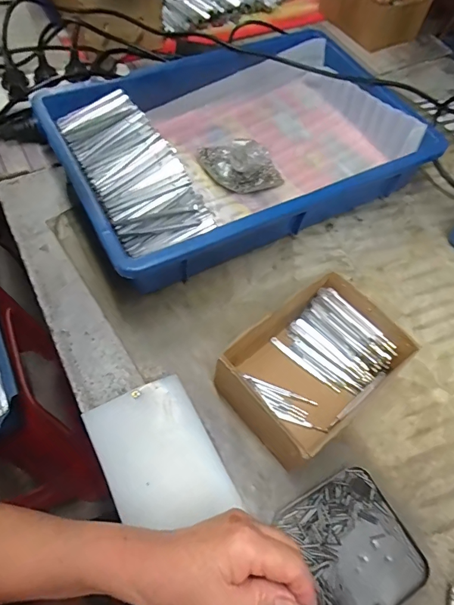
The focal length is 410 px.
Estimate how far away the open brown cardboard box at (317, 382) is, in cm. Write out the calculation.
Edge pixels: (247, 426), (372, 303)
True span ≈ 16.4 cm
Span in pixels = √((372 − 247)² + (426 − 303)²) = 175 px
Depth = focal length × true span ÷ span in pixels = 410 × 16.4 ÷ 175 = 38.4 cm
